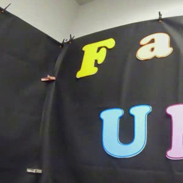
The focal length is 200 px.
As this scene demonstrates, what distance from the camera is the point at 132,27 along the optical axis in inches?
60.14

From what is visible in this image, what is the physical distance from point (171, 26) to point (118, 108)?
30.73 inches

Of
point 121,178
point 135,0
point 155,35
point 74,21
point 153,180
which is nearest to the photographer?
point 153,180

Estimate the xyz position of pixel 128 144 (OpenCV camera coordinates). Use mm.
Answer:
(189, 320, 1013)

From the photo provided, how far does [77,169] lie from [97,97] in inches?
20.43

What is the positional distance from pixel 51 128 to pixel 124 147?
24.03 inches

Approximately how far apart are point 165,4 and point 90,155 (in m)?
1.512

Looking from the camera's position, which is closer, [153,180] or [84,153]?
[153,180]

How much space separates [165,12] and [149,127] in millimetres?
1144

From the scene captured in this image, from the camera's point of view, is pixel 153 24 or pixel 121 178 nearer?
pixel 121 178

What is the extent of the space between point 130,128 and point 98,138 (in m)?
0.211

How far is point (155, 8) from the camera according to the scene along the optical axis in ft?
5.273

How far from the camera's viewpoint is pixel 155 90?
1.081 meters

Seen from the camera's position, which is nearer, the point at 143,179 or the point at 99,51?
the point at 143,179

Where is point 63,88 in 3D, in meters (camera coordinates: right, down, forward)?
(-0.215, -0.037, 1.527)

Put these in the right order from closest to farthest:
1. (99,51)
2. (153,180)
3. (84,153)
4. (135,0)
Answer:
1. (153,180)
2. (84,153)
3. (99,51)
4. (135,0)

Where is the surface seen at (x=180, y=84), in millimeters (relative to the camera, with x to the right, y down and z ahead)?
(477, -52, 1013)

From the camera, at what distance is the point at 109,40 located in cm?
156.1

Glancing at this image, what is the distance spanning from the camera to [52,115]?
57.30 inches

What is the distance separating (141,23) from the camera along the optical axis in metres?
1.518

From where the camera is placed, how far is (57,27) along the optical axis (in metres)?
1.937

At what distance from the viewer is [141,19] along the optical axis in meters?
1.595

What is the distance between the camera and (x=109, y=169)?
1.029m
